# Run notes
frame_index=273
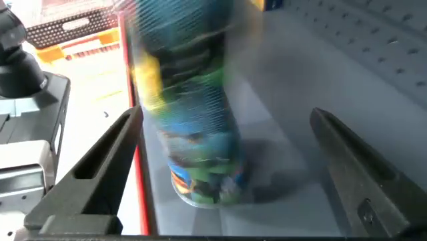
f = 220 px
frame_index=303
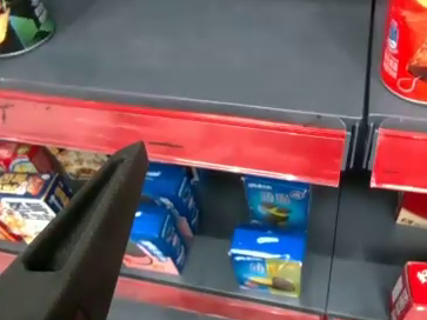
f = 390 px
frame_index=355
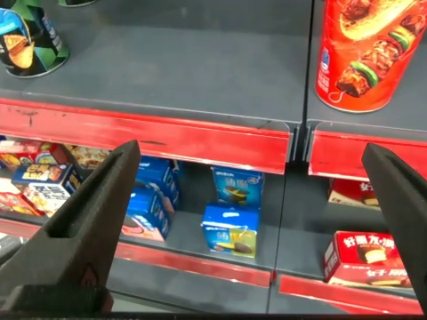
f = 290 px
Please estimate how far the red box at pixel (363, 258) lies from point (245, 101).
Best guess: 13.0 inches.
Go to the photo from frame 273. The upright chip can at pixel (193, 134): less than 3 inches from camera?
Nope
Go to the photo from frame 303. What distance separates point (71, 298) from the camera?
Approximately 3.1 inches.
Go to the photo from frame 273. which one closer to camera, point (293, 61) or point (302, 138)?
Point (302, 138) is the nearer one.
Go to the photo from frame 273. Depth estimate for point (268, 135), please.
Roughly 9.4 inches.
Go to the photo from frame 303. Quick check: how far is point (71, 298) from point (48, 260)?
Just about 0.5 inches.
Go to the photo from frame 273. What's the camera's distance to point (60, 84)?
19.2 inches from the camera.
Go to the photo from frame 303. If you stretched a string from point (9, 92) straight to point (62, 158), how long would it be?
Straight line: 12.0 inches.
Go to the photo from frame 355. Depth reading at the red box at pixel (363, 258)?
It's about 16.9 inches away.
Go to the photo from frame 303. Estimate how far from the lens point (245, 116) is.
Its depth is about 10.3 inches.
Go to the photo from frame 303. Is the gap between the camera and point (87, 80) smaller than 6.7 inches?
Nope
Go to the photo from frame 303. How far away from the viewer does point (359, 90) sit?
Depth: 9.7 inches.
